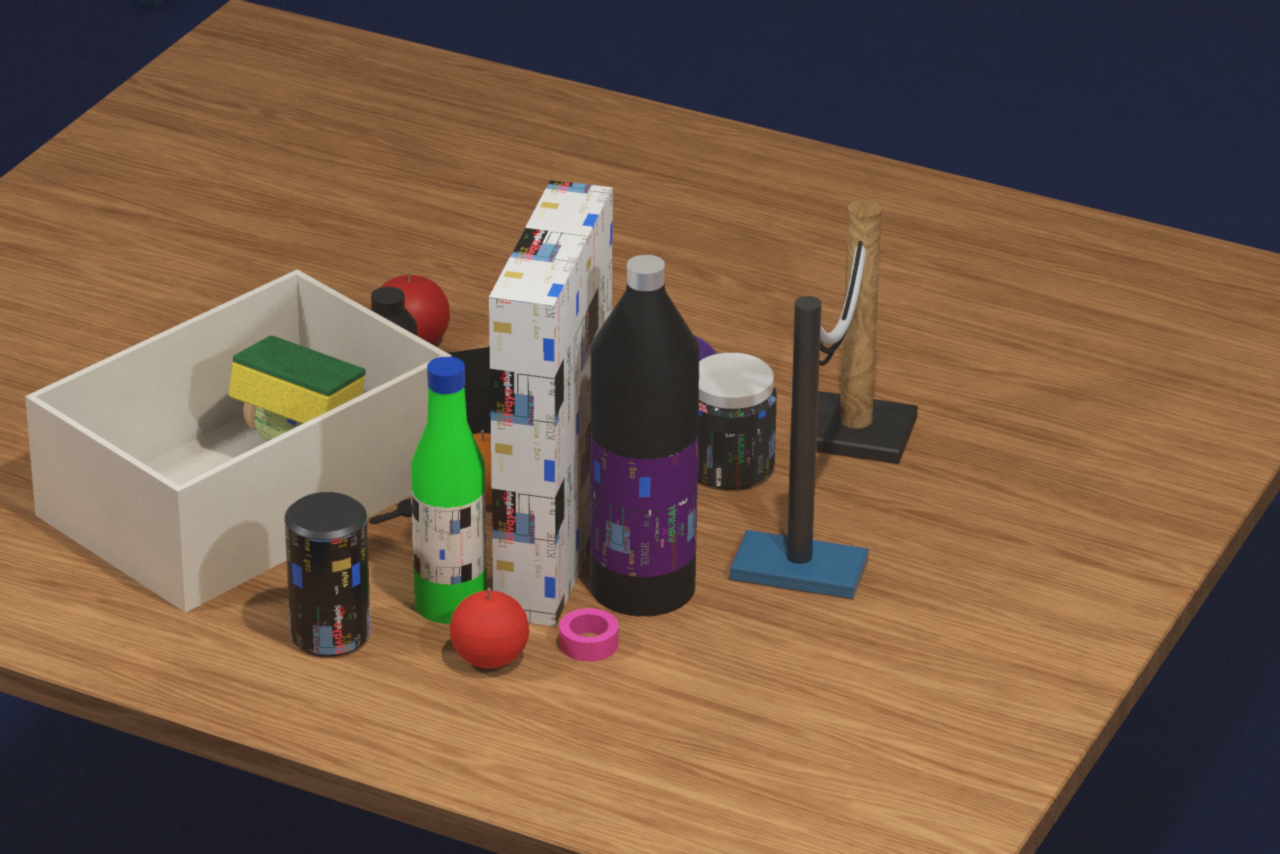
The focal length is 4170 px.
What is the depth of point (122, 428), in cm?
358.0
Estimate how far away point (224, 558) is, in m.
3.444
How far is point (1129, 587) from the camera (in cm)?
347.6
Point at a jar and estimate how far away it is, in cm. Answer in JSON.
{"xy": [736, 420], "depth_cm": 355.1}
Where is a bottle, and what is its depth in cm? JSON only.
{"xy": [644, 450], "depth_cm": 334.7}
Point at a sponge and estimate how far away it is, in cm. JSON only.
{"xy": [293, 379], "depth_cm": 353.4}
